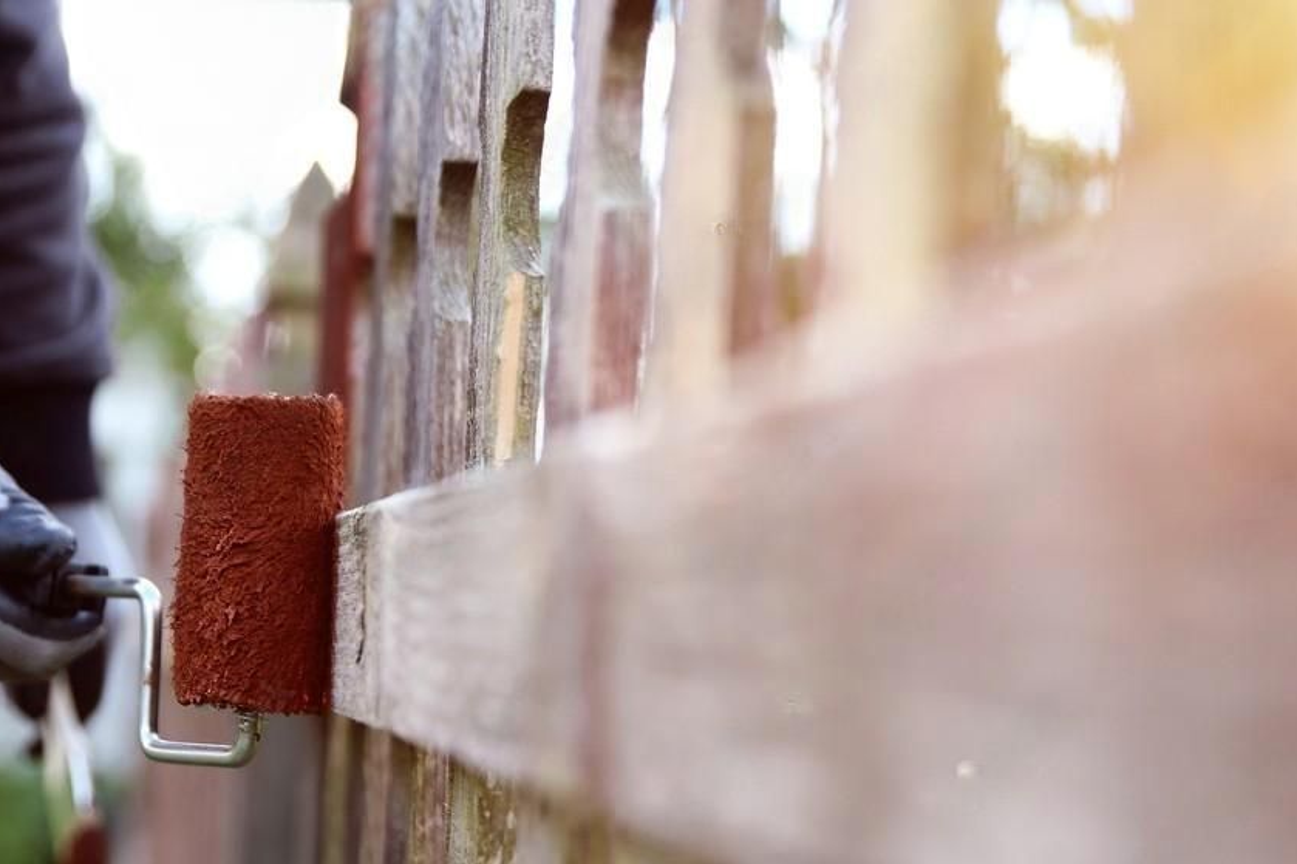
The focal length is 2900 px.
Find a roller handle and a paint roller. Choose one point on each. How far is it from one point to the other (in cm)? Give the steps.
Roller handle: pixel (150, 666), depth ~ 95.6 cm
Paint roller: pixel (241, 571), depth ~ 90.4 cm
Gap across the image ~ 4.9 cm
Depth gap = 95.6 - 90.4 = 5.2 cm
Straight-line distance = sqrt(gap across the image**2 + depth gap**2) = sqrt(4.9**2 + 5.2**2) = 7.1 cm
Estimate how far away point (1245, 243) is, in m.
0.550
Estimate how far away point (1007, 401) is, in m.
0.575
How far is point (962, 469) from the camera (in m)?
0.580
